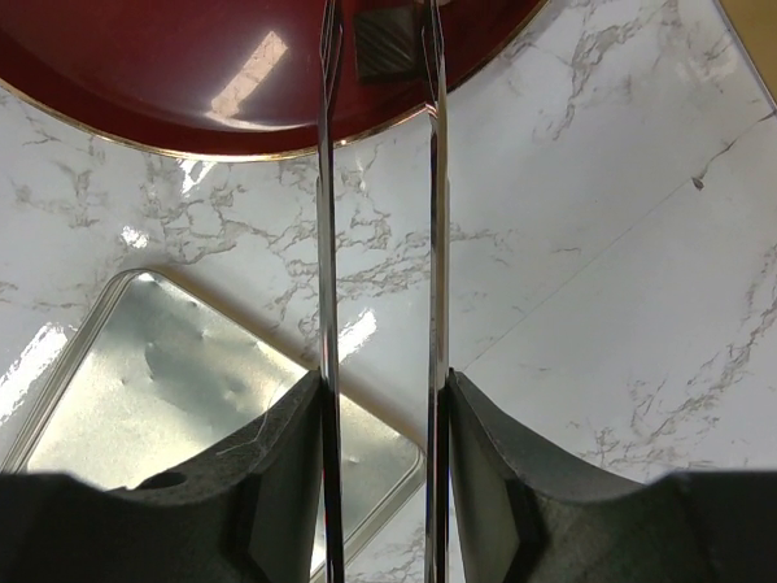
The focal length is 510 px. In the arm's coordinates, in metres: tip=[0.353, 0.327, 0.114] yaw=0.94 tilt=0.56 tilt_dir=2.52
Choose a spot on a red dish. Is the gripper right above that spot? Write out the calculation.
Red dish: at (213, 78)
Going straight down, the gripper lands at: (386, 292)
Offset right in the image ≈ -0.071 m
Offset up in the image ≈ 0.094 m
Image right, in the arm's axes = (cos(yaw), sin(yaw)) = (cos(0.94), sin(0.94)) = (0.590, 0.808)
Image up, in the arm's axes = (-sin(yaw), cos(yaw)) = (-0.808, 0.590)
Move = offset right · image right + offset up · image up = -0.071 · (0.590, 0.808) + 0.094 · (-0.808, 0.590) = (-0.118, -0.002) m
New position = tip + move = (0.353, 0.327) + (-0.118, -0.002) = (0.235, 0.325) m
Distance to move = √((-0.118)² + (-0.002)²) = 0.118 m
Lined up (within 0.02 m)? 0.118 ≥ 0.02, so no
